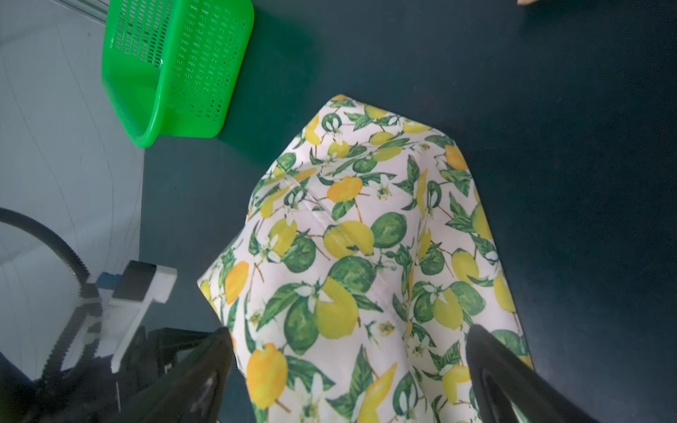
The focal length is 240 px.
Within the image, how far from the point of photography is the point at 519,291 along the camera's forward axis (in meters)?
0.153

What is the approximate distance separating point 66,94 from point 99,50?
4.74 inches

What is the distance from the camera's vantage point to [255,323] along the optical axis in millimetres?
107

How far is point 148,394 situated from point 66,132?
0.755 meters

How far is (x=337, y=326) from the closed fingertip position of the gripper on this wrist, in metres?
0.008

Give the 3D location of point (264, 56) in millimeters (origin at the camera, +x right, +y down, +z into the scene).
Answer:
(-114, -193, 329)

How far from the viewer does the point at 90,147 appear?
1.800 ft

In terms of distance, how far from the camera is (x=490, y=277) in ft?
0.507

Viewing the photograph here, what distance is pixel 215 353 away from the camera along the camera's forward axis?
88 mm

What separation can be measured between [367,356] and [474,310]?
0.092 meters

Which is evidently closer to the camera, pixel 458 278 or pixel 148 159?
pixel 458 278

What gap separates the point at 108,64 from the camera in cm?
45.2

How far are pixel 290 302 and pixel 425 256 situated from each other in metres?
0.099

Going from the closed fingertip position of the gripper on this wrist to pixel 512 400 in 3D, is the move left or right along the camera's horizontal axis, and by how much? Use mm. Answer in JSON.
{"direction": "right", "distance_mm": 46}

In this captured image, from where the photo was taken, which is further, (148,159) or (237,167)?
(148,159)

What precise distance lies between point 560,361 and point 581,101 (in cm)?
14.6

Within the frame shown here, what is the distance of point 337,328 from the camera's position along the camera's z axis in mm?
101

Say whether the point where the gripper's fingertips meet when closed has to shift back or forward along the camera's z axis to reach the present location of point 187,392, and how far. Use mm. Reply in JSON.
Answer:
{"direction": "back", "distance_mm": 20}

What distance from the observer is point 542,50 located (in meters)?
0.153

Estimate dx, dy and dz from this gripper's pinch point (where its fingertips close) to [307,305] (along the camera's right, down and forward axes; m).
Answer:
(-0.016, -0.009, 0.011)

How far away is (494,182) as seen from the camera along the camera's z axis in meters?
0.165

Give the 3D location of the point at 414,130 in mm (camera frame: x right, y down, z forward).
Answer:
(53, -54, 183)

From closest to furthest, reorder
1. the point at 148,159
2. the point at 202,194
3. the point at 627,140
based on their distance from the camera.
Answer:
the point at 627,140
the point at 202,194
the point at 148,159

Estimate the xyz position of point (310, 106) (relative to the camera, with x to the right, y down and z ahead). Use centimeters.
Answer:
(-4.1, -10.6, 27.1)

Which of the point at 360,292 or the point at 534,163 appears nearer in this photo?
the point at 360,292

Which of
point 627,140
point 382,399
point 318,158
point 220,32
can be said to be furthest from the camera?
point 220,32

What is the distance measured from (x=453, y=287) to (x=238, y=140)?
0.338 meters
